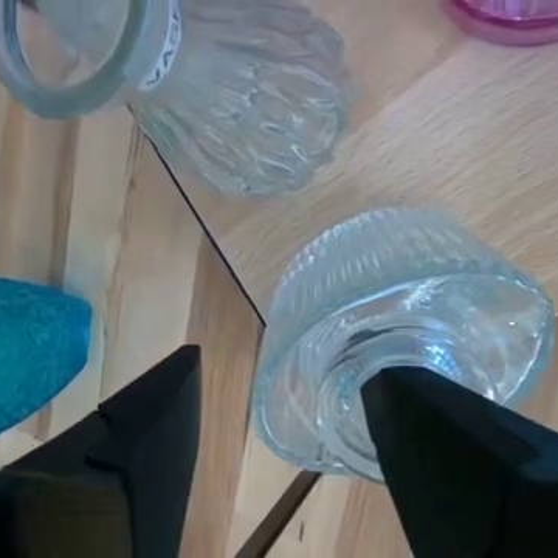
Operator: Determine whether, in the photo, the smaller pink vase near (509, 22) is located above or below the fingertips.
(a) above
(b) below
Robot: (a)
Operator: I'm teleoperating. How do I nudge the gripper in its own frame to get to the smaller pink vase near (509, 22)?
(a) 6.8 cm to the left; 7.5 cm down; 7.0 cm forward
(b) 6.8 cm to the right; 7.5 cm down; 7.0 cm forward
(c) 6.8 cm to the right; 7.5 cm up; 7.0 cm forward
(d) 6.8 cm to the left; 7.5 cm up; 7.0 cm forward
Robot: (c)
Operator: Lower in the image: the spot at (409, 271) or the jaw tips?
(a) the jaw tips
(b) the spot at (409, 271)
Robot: (a)
